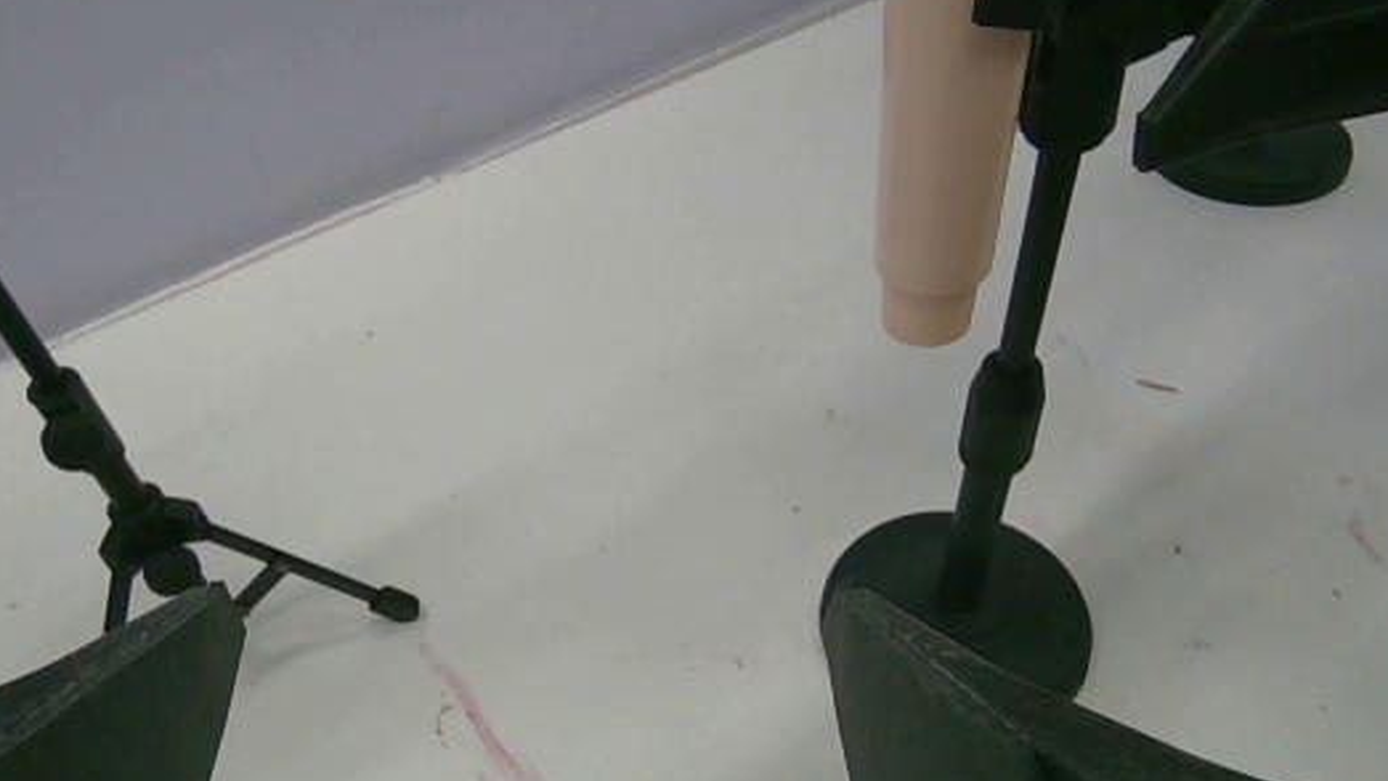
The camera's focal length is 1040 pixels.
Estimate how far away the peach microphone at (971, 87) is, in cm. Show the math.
True span ≈ 3.2 cm
Edges: (884, 73), (1021, 96)
Apparent span = sqrt((1021 - 884)^2 + (96 - 73)^2) = 139 px
Distance = focal length * true span / apparent span = 1040 * 3.2 / 139 = 23.9 cm
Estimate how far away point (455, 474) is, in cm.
54.5
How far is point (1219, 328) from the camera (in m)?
0.55
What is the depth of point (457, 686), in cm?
45.9
